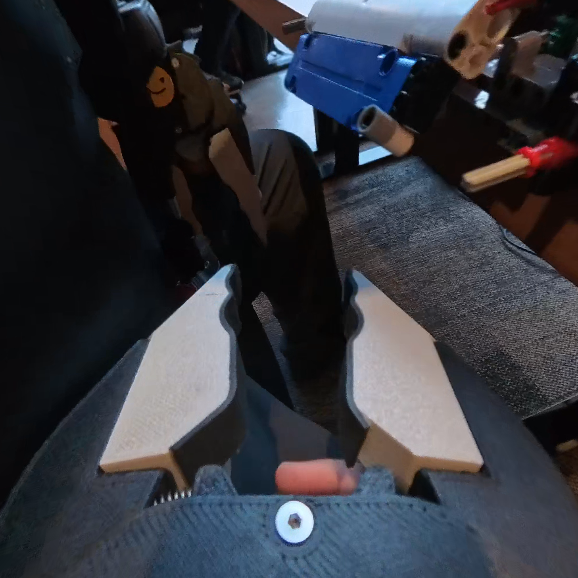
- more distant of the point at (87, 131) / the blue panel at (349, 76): point at (87, 131)
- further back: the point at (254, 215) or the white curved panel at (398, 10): point at (254, 215)
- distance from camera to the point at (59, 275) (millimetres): 142
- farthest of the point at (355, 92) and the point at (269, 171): point at (269, 171)
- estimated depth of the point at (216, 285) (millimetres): 117
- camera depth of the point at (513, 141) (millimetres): 103
